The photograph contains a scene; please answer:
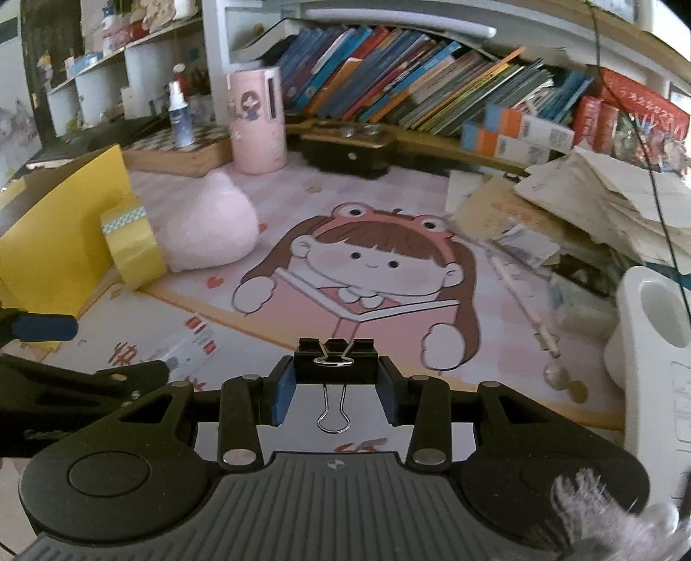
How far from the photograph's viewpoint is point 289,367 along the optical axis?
0.383 feet

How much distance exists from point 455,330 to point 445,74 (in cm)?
45.2

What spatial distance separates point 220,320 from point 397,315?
14.6 centimetres

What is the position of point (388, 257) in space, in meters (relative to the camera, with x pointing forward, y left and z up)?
(0.314, -0.053, 0.029)

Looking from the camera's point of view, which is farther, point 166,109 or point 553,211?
point 166,109

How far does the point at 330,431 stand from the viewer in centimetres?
18.8

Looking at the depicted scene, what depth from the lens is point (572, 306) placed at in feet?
0.793

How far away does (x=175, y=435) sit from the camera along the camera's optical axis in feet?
0.197

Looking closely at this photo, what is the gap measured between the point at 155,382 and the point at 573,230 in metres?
0.471

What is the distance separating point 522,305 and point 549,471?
0.252 m

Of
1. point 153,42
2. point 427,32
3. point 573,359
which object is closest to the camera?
point 573,359

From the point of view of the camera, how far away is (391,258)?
0.314 m

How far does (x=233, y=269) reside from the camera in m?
0.306

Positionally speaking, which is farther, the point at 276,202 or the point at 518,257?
the point at 276,202

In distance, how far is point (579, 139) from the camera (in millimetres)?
377

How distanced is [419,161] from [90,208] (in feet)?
1.596

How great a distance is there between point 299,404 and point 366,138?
1.227ft

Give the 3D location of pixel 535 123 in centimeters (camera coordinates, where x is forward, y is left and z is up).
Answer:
(37.6, -30.8, 25.0)

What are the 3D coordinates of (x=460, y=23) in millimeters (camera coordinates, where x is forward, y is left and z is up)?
(352, -199, 416)

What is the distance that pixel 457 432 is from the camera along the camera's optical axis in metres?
0.174

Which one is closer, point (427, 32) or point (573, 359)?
point (573, 359)

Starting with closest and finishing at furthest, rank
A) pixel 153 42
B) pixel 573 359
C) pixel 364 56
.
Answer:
pixel 573 359, pixel 364 56, pixel 153 42

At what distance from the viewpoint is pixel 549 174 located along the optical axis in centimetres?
37.4
